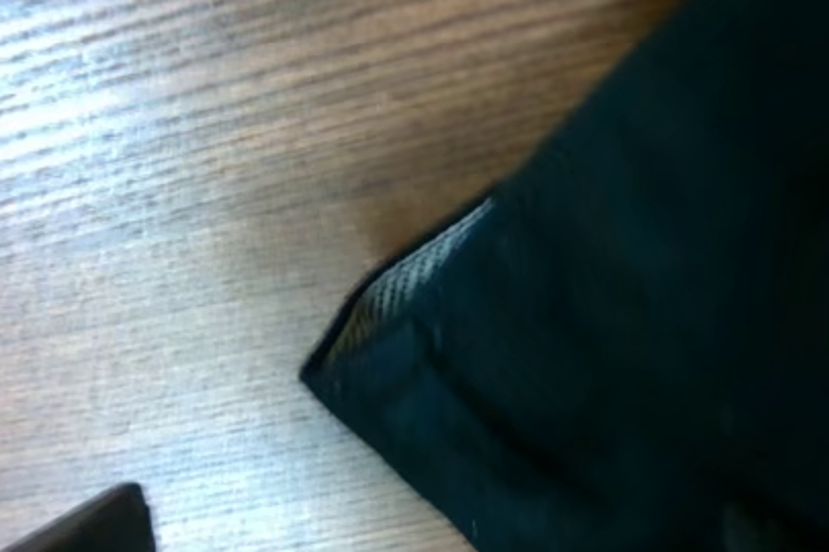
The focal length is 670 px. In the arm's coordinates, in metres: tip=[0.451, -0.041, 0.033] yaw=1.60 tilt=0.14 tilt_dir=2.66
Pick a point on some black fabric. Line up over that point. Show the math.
Black fabric: at (739, 301)
Where the gripper would land: (425, 385)
Gap right in the picture ≈ 0.062 m
Gap up in the picture ≈ 0.018 m
Picture right, in the arm's axes = (cos(yaw), sin(yaw)) = (cos(1.60), sin(1.60)) = (-0.029, 1.000)
Picture up, in the arm's axes = (-sin(yaw), cos(yaw)) = (-1.000, -0.029)
Move = gap right × picture right + gap up × picture up = 0.062 × (-0.029, 1.000) + 0.018 × (-1.000, -0.029) = (-0.020, 0.061) m
Target = tip + move = (0.451, -0.041) + (-0.020, 0.061) = (0.431, 0.020) m
Distance to move = √((-0.020)² + 0.061²) = 0.064 m
Lined up before the move (within 0.02 m)? 0.064 ≥ 0.02, so no
